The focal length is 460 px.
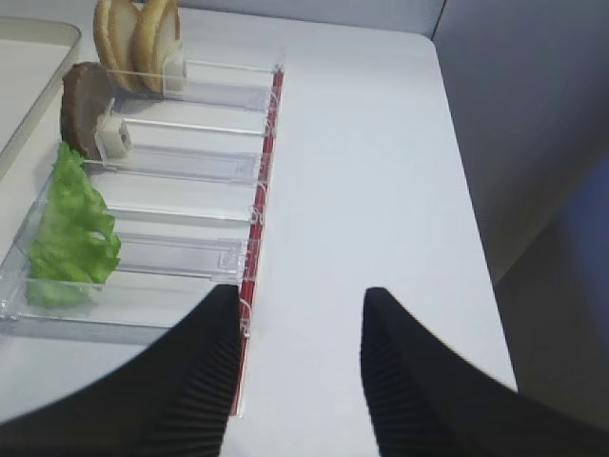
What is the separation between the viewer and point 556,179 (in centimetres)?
85.8

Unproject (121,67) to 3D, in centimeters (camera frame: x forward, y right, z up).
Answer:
(45.1, -17.9, 14.2)

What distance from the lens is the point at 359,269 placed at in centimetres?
39.1

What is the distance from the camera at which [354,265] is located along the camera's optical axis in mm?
393

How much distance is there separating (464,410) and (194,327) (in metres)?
0.052

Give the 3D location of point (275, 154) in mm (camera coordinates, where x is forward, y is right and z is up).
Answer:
(468, -32, 60)

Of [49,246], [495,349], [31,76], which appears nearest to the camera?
[49,246]

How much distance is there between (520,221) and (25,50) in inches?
35.14

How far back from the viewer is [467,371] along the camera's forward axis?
0.259 ft

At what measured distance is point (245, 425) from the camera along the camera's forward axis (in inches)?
12.04

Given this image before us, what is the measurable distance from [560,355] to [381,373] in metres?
0.912

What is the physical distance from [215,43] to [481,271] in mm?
412

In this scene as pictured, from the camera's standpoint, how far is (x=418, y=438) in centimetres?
7.3

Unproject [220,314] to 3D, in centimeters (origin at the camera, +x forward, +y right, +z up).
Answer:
(9.7, -1.8, -2.1)

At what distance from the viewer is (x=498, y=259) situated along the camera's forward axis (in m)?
1.073

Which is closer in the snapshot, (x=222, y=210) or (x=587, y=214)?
(x=222, y=210)

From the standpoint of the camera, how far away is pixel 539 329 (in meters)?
0.936

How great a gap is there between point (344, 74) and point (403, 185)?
7.30 inches

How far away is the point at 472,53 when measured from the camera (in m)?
0.665

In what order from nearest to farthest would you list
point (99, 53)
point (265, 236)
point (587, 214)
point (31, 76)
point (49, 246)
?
point (49, 246), point (265, 236), point (99, 53), point (31, 76), point (587, 214)

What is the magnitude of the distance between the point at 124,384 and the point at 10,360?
31.0 cm

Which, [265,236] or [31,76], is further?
[31,76]

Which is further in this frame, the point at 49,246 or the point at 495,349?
the point at 495,349
